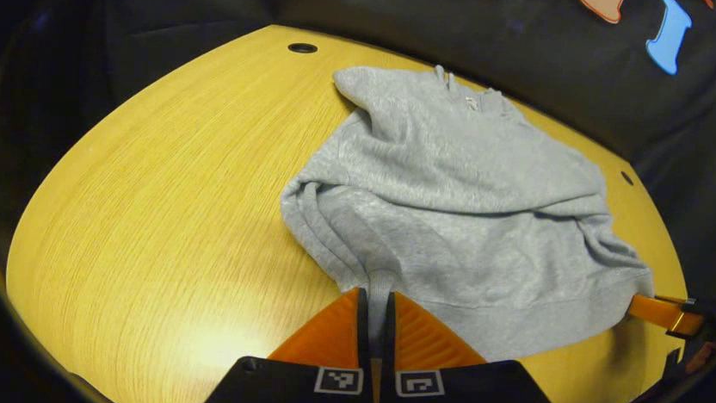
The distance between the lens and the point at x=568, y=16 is 0.296 m.
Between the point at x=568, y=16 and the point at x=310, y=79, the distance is 0.526 m.
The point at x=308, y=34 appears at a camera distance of 0.441 m.
